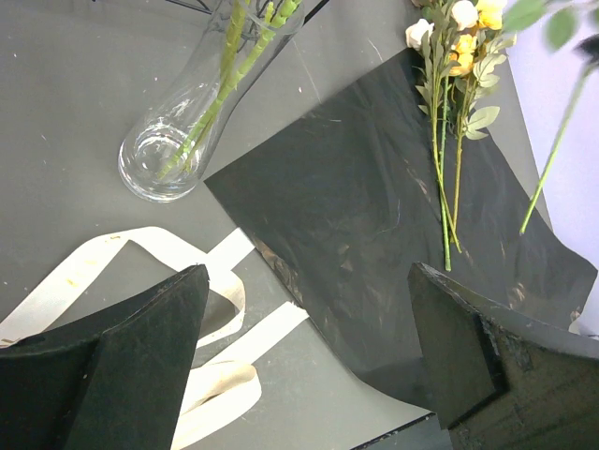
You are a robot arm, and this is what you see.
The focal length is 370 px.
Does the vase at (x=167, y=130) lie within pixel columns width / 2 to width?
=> no
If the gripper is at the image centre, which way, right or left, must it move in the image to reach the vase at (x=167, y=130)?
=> left
